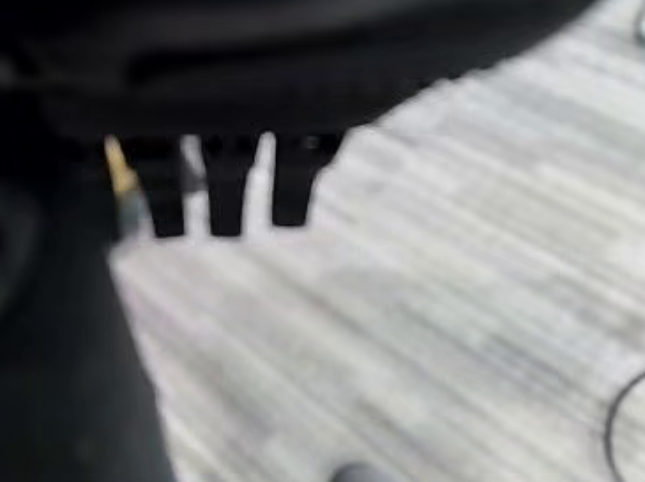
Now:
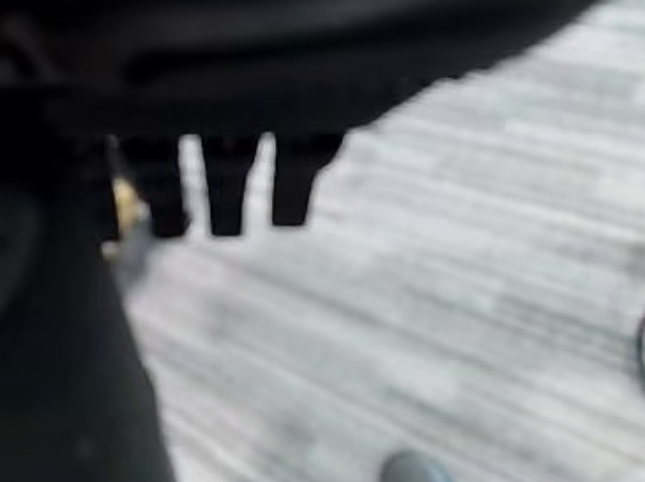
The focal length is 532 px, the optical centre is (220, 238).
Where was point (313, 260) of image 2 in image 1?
[311, 258]
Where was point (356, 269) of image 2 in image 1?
[353, 273]
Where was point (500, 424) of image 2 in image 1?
[460, 456]
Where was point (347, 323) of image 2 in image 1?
[331, 325]
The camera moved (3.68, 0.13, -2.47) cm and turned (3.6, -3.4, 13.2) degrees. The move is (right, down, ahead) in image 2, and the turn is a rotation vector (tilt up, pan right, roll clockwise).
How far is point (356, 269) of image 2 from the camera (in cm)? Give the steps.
Match in image 1: (353, 273)
Lens distortion: small
Corrected for the turn = (353, 273) rotated by (-3.6, 3.4, -13.2) degrees = (396, 272)
Shift in x = 396 − 356 = 40 px
Pixels from centre = 396 − 220 = 176 px
Depth = (focal length × move right − pixels from centre × move ahead) / shift = (532 × 3.68 − 176 × (-2.47)) / 40 = (1957.76 − (-434.72)) / 40 = 2392.48 / 40 = 59.8 cm
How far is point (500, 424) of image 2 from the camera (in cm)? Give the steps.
Match in image 1: (460, 456)
Lens distortion: small
Corrected for the turn = (460, 456) rotated by (-3.6, 3.4, -13.2) degrees = (556, 435)
Shift in x = 556 − 500 = 56 px
Pixels from centre = 556 − 220 = 336 px
Depth = (focal length × move right − pixels from centre × move ahead) / shift = (532 × 3.68 − 336 × (-2.47)) / 56 = (1957.76 − (-829.92)) / 56 = 2787.68 / 56 = 49.8 cm
